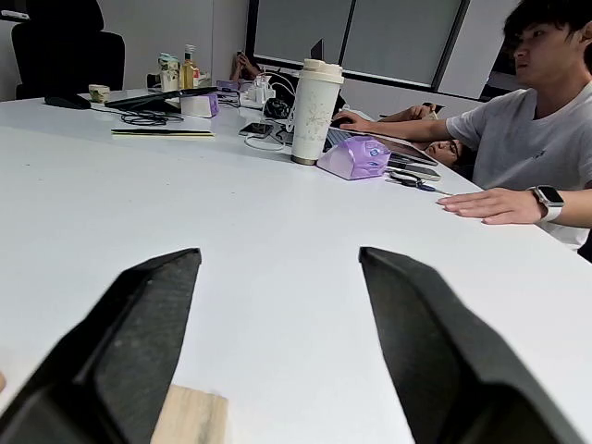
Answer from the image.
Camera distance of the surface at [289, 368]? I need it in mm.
180 mm

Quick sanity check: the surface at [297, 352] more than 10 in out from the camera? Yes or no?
no

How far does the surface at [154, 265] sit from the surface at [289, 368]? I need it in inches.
5.3 in

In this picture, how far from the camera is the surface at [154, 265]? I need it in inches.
3.0 in

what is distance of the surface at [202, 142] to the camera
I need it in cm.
58.2 cm

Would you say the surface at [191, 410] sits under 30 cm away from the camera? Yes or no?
yes

